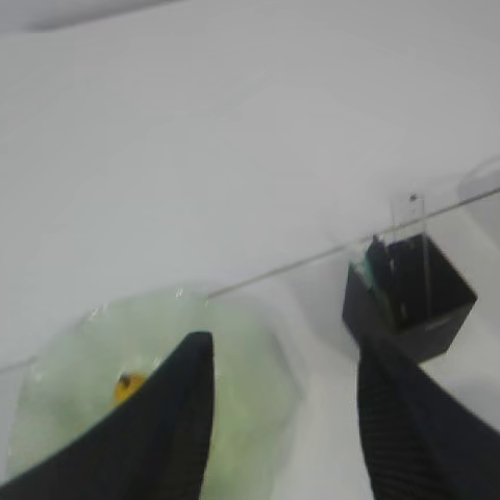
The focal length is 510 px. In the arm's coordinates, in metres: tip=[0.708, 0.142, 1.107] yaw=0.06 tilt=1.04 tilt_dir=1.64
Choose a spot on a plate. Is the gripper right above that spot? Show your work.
Plate: at (67, 355)
Where the gripper would land: below the image
Error right in the image ≈ -0.185 m
Error up in the image ≈ 0.140 m
Image right, in the arm's axes = (cos(yaw), sin(yaw)) = (cos(0.06), sin(0.06)) = (0.998, 0.060)
Image up, in the arm's axes = (-sin(yaw), cos(yaw)) = (-0.060, 0.998)
Move = error right × image right + error up × image up = -0.185 × (0.998, 0.060) + 0.140 × (-0.060, 0.998) = (-0.193, 0.129) m
New position = tip + move = (0.708, 0.142) + (-0.193, 0.129) = (0.515, 0.271) m
Distance to move = √((-0.193)² + 0.129²) = 0.232 m
Lined up (within 0.02 m)? 0.232 ≥ 0.02, so no
